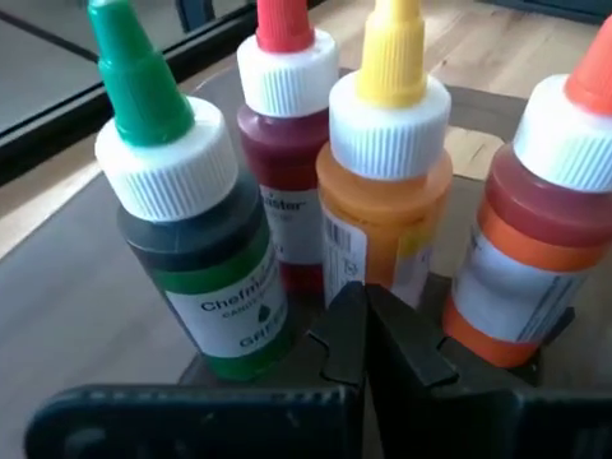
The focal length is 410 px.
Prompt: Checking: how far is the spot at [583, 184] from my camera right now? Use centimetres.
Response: Somewhere near 8.3 centimetres.

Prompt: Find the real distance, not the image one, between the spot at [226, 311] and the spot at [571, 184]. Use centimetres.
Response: They're about 8.7 centimetres apart.

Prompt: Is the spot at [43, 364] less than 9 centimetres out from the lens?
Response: no

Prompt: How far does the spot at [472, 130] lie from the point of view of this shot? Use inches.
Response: Maybe 9.5 inches.

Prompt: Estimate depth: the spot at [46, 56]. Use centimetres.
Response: Looks like 227.6 centimetres.

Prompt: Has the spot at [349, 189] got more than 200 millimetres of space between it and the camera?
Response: no

